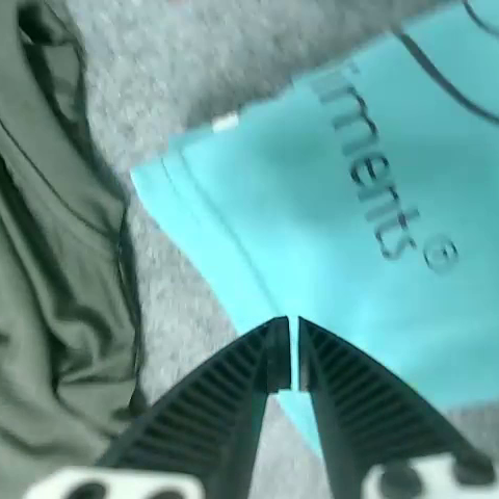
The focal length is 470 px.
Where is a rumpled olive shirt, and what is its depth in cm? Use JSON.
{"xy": [48, 270], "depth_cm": 19.0}
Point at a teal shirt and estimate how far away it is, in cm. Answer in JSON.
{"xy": [432, 208], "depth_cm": 16.3}
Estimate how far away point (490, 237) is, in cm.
16.4
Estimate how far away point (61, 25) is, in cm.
18.3
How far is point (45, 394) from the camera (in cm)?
19.7
